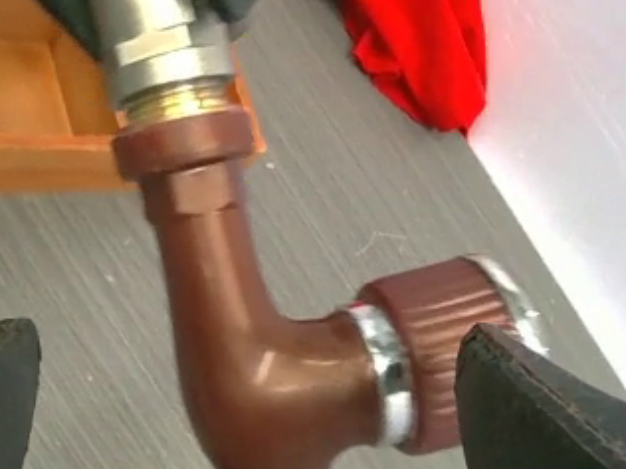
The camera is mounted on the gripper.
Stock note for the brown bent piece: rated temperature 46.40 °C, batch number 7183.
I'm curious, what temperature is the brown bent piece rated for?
The brown bent piece is rated for 46.40 °C.
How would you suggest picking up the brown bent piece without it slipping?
Grip it firmly around its ridged end and support the bend, since the smooth part looks slippery.
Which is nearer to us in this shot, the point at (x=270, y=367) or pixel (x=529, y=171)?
The point at (x=270, y=367).
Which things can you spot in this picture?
Brown bent pipe piece, metal connector, red cloth, orange tray, dark gripper fingers
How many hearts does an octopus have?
An octopus has three hearts.
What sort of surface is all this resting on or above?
A grey, streaky, wood-like surface
